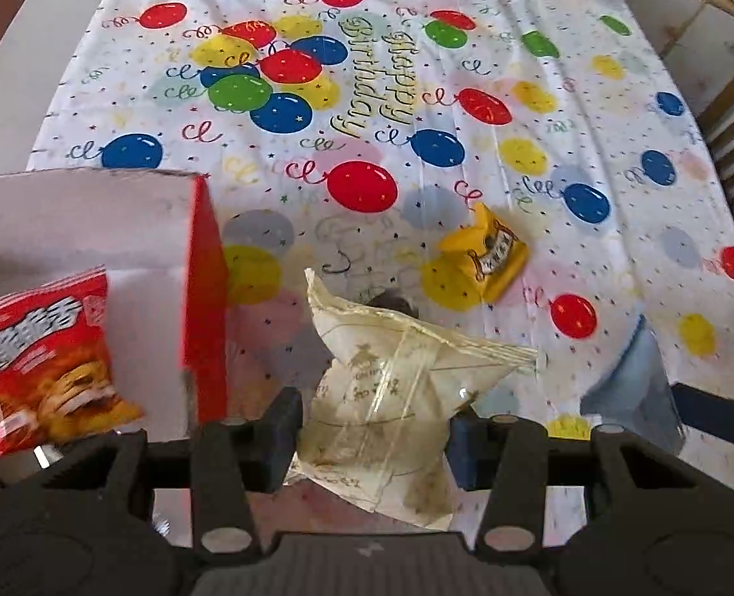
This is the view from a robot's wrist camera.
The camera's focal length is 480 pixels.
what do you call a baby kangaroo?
a joey
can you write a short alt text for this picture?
a black gripper holds a cream-coloured packet above a tablecloth printed with colourful balloons.
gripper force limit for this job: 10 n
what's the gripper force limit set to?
10 n
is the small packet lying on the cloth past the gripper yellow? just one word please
yes
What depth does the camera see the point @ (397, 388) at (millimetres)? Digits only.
132
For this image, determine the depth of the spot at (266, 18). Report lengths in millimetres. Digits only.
390
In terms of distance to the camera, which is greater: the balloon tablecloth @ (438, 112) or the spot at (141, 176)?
balloon tablecloth @ (438, 112)
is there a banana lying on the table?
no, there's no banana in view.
